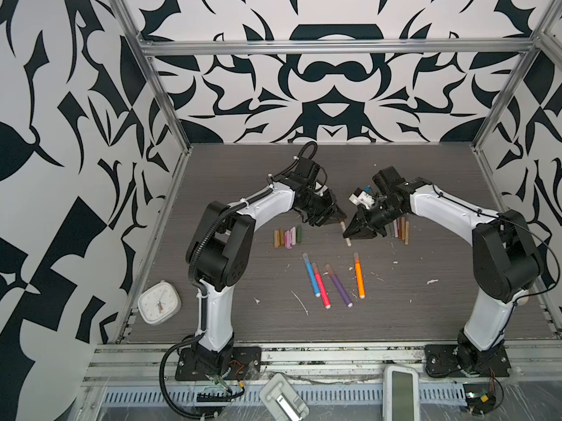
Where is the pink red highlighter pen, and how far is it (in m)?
(323, 291), 0.860 m
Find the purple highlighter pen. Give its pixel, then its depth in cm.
(347, 302), 84.5 cm
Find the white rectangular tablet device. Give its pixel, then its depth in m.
(400, 384), 0.687 m
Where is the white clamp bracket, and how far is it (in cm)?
(282, 402), 68.4 cm
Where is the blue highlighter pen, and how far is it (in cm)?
(310, 269), 89.6 cm
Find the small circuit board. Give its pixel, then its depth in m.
(480, 399), 0.711 m
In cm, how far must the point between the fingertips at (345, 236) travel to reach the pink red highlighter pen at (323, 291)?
16.3
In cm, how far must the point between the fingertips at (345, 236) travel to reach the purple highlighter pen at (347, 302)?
17.6
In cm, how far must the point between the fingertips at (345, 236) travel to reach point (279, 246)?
22.1
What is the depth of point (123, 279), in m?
0.89
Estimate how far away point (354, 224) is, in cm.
84.8
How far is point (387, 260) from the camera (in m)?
0.93
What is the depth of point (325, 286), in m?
0.87
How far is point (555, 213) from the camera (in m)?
0.87
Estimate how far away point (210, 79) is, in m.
1.05
